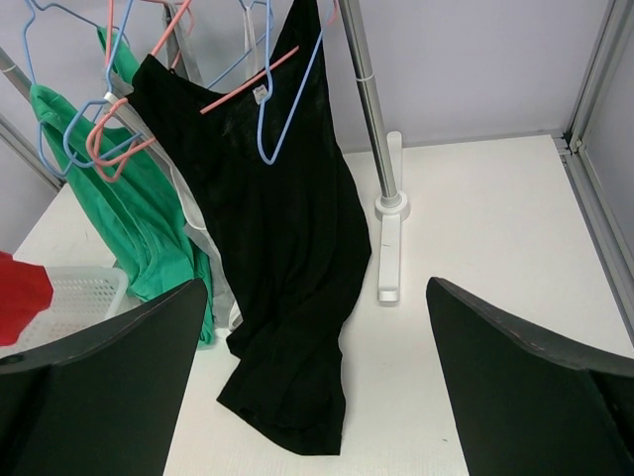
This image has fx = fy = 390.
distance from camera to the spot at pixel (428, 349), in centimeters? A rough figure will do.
around 51 centimeters
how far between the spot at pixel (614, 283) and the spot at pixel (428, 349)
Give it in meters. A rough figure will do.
around 0.27 meters
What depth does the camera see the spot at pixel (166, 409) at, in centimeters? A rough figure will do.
around 11 centimeters
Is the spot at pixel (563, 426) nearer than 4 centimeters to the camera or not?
no
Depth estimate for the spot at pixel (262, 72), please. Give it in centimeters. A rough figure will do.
around 47 centimeters
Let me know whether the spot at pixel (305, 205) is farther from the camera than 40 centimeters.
yes
